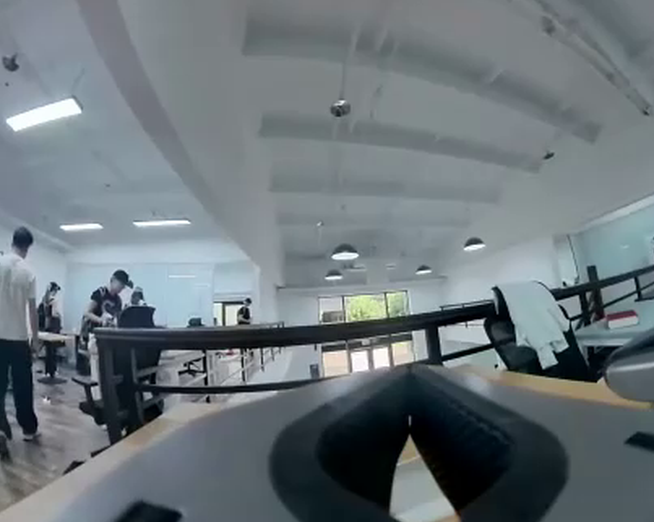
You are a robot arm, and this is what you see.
(1) Quick sanity check: the point at <486, 192> more than 300 cm out from the camera?
Solution: Yes
(2) distance camera the railing at <289, 334>
Answer in a sentence.
Solution: That's 102 cm.
(3) Give me the range from the camera to the point at <310, 122>. Tell me briefly.
Solution: Somewhere near 332 cm.
